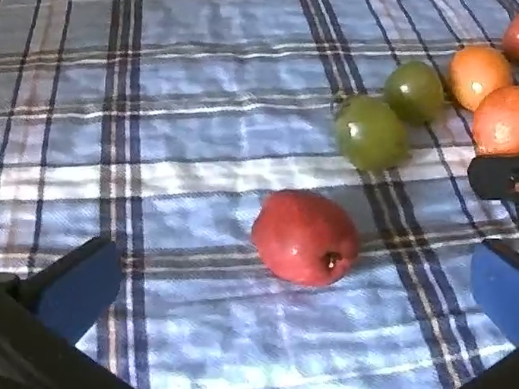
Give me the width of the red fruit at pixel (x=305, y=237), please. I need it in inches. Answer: Approximately 1.4 in.
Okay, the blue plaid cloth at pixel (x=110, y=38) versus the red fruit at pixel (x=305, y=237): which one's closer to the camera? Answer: Should be the red fruit.
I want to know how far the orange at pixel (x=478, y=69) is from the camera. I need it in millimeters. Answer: Close to 256 mm.
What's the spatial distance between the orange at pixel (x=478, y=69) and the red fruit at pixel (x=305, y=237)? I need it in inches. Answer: Close to 5.0 in.
